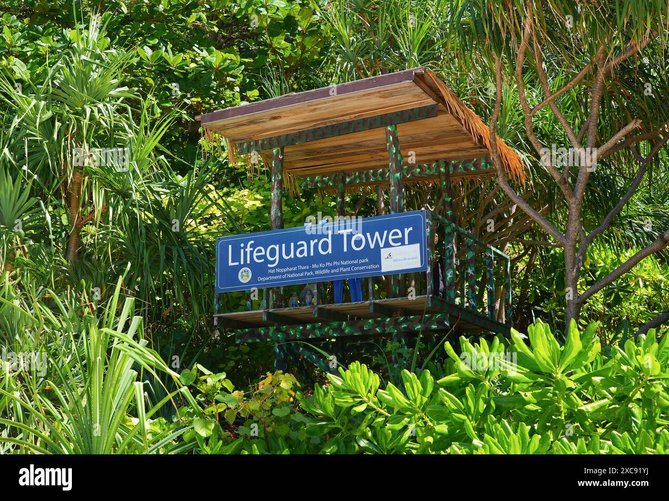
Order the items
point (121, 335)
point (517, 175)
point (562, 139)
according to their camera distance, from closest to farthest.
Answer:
point (121, 335) → point (517, 175) → point (562, 139)

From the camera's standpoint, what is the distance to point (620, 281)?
10910 mm

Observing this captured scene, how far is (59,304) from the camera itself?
14.2ft

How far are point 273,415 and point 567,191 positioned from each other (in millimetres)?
4327

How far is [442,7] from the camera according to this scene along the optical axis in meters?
8.40

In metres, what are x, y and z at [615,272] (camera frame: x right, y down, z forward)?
(2.58, 0.21, 7.25)

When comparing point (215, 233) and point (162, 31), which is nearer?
point (215, 233)

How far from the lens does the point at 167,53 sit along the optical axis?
9.79 meters

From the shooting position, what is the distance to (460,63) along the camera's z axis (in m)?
7.94

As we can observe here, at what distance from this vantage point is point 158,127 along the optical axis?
1091cm

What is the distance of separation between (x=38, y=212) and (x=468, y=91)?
516cm

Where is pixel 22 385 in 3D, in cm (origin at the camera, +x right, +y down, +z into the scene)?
(-192, 83, 485)

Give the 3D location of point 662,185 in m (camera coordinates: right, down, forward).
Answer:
(4.83, -0.96, 11.59)

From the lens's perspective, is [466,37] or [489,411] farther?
[466,37]

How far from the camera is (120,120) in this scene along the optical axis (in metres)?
7.92

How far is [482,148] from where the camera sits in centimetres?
795

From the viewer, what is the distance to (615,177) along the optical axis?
1035cm

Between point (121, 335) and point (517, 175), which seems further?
point (517, 175)

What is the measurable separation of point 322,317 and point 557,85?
13.2 feet

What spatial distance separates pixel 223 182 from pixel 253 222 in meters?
1.81

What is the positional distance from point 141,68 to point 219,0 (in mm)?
1457

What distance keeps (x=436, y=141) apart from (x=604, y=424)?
461cm
